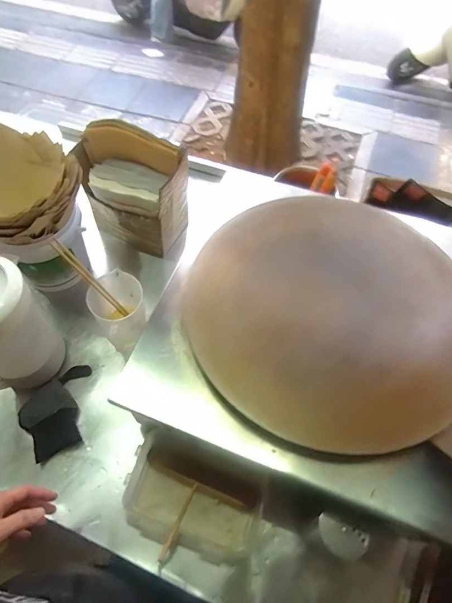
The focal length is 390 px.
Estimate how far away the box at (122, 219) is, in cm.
77.2
